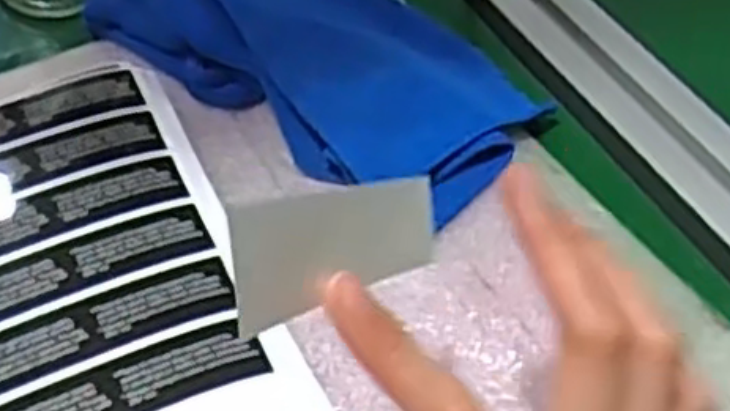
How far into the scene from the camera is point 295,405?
1.099 ft

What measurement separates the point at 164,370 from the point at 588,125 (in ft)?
0.693

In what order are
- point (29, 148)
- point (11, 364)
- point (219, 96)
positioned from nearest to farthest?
point (11, 364) → point (29, 148) → point (219, 96)

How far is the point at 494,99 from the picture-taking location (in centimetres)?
44.0

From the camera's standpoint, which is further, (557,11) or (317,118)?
(557,11)

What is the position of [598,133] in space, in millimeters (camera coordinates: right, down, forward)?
(97, -30, 449)

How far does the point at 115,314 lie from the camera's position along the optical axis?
35.6 cm

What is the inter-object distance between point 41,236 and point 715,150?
0.267m

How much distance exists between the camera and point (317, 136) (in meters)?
0.417

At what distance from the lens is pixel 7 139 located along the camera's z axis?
0.413 meters

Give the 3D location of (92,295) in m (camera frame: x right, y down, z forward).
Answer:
(-0.093, 0.031, 0.361)

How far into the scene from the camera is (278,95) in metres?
0.428

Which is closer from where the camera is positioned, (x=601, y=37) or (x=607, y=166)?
(x=607, y=166)

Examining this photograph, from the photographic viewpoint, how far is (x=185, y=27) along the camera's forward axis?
1.474ft

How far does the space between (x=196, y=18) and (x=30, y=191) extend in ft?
0.347

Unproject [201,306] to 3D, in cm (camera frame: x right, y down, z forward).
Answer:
(-5.6, 3.4, 36.1)

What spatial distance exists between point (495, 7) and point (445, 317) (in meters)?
0.178

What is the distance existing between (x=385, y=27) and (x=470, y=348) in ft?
0.512

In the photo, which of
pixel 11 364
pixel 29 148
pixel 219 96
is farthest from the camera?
pixel 219 96

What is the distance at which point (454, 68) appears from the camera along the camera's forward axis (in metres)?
0.452

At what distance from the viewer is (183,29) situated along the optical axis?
0.450 metres

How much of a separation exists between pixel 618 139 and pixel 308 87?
131mm

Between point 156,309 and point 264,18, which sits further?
point 264,18
